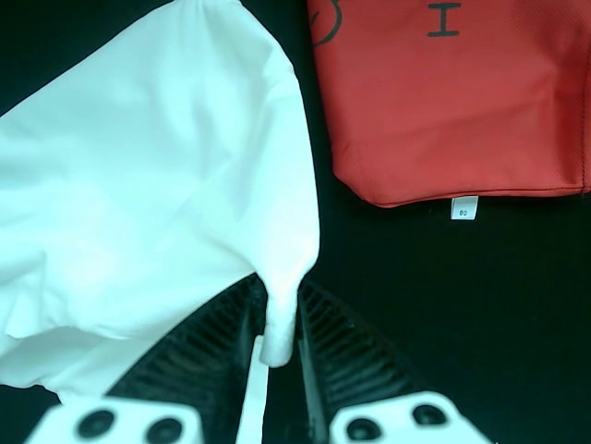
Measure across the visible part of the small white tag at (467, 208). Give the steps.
Actual size ~ 1.5 cm
Edge pixels: (451, 208), (476, 208)
Size in the image = 476 - 451 = 25 px
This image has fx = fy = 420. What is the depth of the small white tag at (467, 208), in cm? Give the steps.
Distance from the camera = focal length * actual size / size in the image = 420 * 1.5 / 25 = 25.2 cm
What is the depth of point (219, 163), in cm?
19.7
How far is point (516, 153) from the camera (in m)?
0.224
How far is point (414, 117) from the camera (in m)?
0.216
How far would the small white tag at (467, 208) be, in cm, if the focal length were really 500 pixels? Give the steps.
Distance from the camera = focal length * actual size / size in the image = 500 * 1.5 / 25 = 30.0 cm
